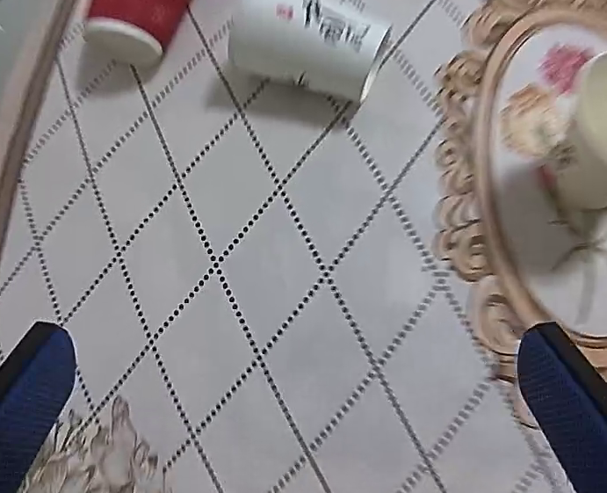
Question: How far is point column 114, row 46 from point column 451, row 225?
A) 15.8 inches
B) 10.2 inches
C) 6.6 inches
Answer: B) 10.2 inches

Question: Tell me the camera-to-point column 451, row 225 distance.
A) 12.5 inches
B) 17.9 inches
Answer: A) 12.5 inches

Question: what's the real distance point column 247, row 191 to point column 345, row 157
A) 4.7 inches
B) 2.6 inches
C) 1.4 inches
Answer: B) 2.6 inches

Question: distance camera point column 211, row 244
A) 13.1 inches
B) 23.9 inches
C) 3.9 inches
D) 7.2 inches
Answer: A) 13.1 inches

